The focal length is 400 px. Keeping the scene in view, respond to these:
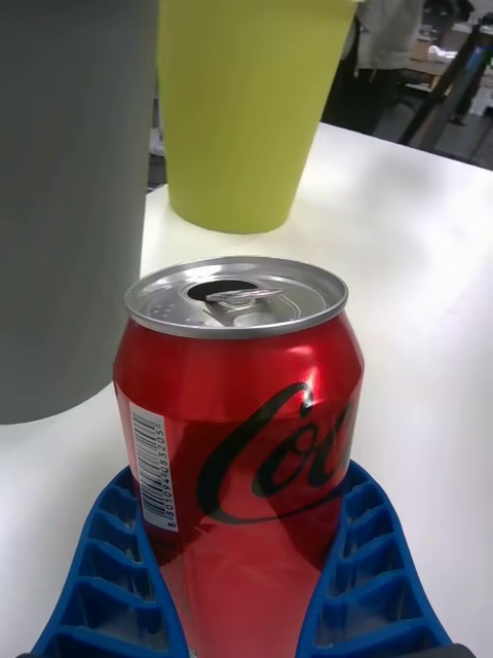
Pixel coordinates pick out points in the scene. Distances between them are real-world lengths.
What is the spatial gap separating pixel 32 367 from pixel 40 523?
85 millimetres

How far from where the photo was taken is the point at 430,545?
0.24m

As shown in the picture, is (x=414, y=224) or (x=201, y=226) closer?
(x=201, y=226)

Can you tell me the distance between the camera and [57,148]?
160 mm

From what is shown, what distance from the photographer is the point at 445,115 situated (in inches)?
45.54

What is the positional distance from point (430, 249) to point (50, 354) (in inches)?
18.80

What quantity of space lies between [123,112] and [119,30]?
0.098 ft

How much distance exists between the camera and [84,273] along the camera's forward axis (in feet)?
0.69

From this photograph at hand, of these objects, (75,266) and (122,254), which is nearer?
(75,266)

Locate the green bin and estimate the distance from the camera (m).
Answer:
(247, 103), 0.370 m

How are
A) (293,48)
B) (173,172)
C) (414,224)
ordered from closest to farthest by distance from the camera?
(293,48)
(173,172)
(414,224)

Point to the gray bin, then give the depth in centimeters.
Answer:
(63,206), 17.7 centimeters

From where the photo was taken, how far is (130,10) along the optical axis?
0.15 meters

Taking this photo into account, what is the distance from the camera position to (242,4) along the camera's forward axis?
31.1cm

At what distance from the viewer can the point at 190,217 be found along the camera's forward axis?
1.569 feet

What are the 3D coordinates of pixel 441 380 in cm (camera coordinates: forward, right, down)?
(34.7, 16.9, 4.3)

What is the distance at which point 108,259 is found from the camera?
0.716 ft

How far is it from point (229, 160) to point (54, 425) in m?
0.30

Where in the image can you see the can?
(241, 400)

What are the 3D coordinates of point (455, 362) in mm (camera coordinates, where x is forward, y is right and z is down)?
(367, 192, 28)
